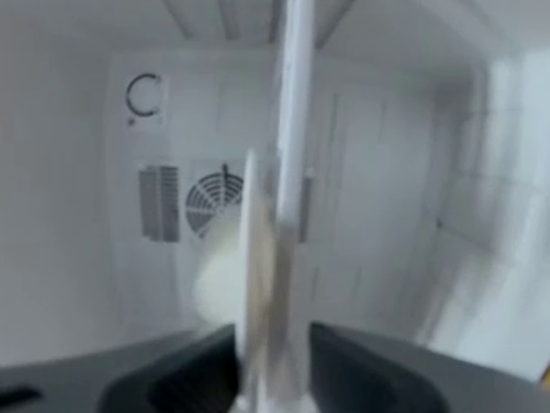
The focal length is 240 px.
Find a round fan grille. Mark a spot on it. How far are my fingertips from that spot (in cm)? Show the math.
Where the fingertips would meet: at (255, 322), depth ~ 10.7 cm
Round fan grille: at (220, 190), depth ~ 23.9 cm
Forward = object depth - fingertip depth = 23.9 - 10.7 = 13.2 cm
Right of the fingertips ~ -4.4 cm
Down from the fingertips ~ -7.4 cm
Total distance = sqrt(forward**2 + right**2 + down**2) = sqrt(13.2**2 + (-4.4)**2 + (-7.4)**2) = 15.8 cm
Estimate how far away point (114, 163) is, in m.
0.23
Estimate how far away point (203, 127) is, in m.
0.23
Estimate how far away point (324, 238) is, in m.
0.27
